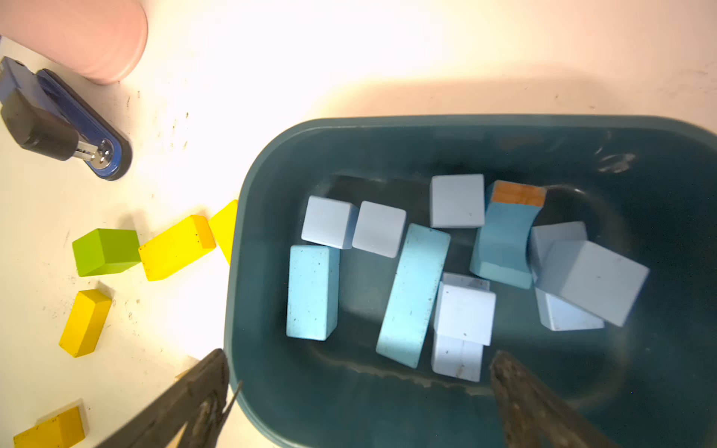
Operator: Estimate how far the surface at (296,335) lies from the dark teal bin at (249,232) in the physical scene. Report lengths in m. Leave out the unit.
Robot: 0.072
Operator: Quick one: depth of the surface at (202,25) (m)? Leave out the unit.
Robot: 0.242
